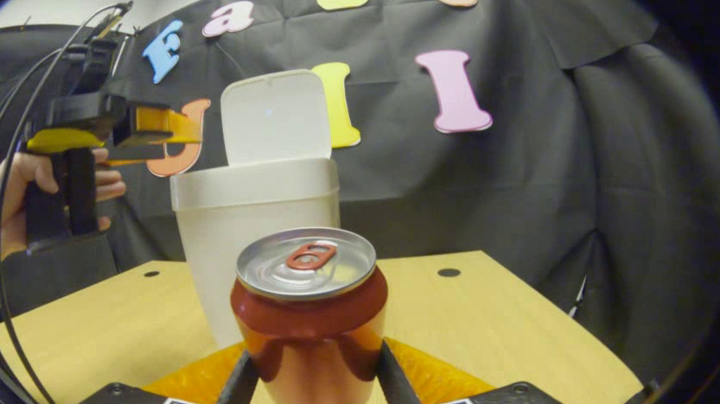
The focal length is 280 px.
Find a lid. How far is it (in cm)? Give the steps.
Location: (307, 262)
Edge pixels: (238, 264), (374, 264)
Size in pixels = 374 - 238 = 136 px
Physical size ~ 5.2 cm
Depth = focal length * physical size / size in pixels = 280 * 5.2 / 136 = 10.7 cm
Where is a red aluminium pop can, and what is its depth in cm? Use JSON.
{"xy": [307, 299], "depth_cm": 8.6}
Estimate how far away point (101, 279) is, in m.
0.913
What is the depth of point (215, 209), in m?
0.290
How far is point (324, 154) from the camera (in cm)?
44.0
